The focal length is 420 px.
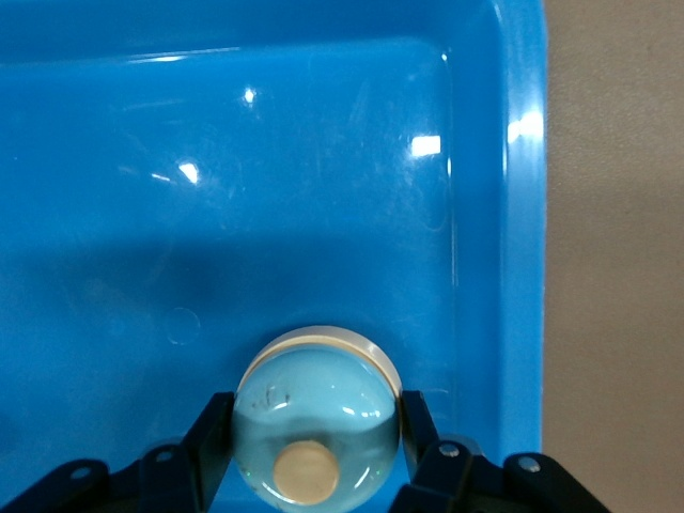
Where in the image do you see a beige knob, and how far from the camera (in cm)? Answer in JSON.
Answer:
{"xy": [307, 473], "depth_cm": 11.9}

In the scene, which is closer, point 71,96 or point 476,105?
point 476,105

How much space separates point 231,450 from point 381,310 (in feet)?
0.246

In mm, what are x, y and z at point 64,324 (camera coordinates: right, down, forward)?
(-120, 28, 176)

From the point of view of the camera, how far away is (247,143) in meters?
0.162

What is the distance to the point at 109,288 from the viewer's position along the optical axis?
0.568ft

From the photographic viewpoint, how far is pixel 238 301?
0.171m

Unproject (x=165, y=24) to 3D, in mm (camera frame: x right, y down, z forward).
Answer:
(-63, -83, 144)

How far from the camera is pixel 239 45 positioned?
156 millimetres

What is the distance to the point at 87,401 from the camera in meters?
0.181

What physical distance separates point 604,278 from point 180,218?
0.570 feet

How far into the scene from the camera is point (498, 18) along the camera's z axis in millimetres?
125

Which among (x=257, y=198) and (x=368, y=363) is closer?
(x=368, y=363)

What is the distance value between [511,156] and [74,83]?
0.546 feet

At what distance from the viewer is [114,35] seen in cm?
14.9

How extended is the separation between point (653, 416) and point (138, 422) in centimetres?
22.1

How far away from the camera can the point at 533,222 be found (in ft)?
0.435
